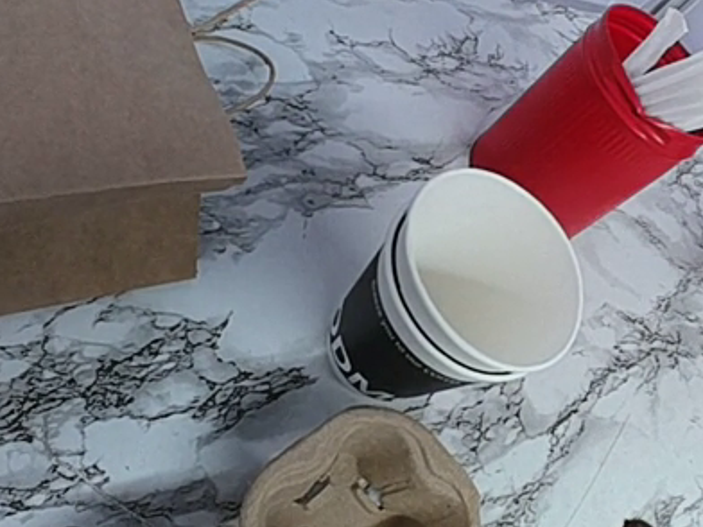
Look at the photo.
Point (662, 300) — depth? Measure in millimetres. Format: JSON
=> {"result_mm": 469}
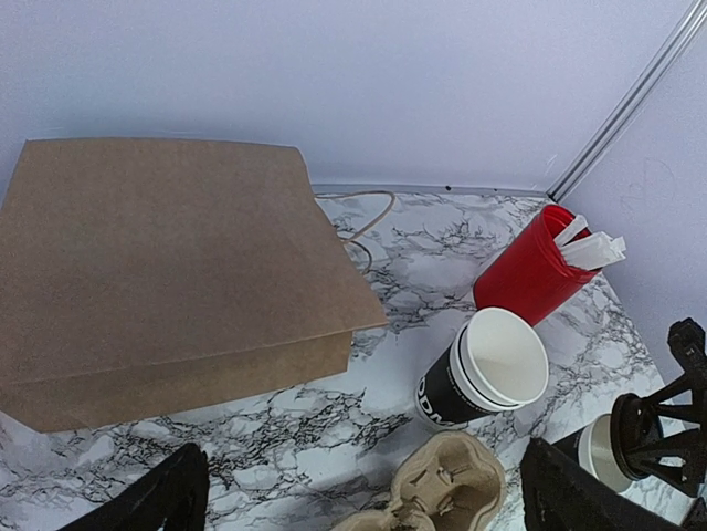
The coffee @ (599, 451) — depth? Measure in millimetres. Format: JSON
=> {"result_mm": 273}
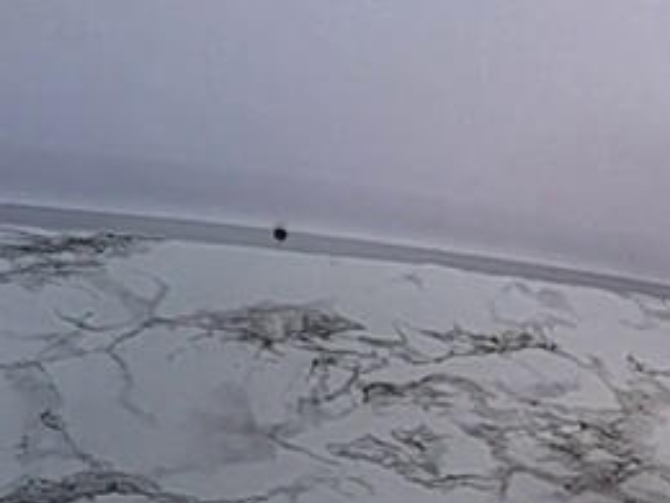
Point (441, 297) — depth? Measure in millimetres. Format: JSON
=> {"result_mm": 582}
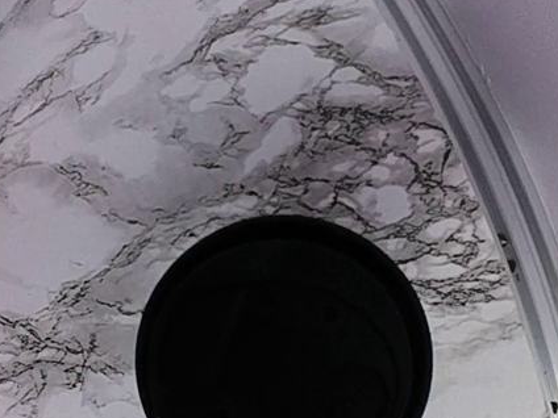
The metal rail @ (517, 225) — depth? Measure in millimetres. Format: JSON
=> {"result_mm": 266}
